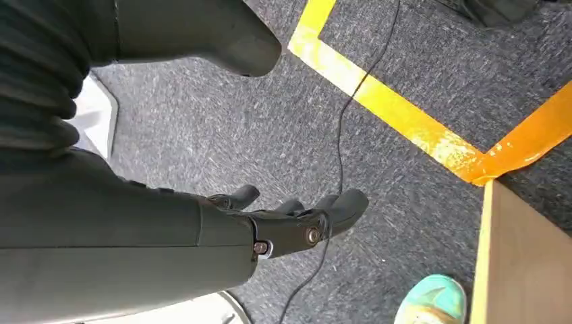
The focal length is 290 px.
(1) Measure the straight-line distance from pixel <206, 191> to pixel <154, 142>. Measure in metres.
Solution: 0.297
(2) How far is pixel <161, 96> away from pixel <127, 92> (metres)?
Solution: 0.212
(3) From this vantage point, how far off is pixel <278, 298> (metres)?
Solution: 0.938
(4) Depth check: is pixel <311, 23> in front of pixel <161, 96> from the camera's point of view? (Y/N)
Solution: Y.
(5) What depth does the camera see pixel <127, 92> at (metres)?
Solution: 1.101
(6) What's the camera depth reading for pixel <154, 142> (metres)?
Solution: 1.088
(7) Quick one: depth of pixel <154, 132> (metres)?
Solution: 1.071
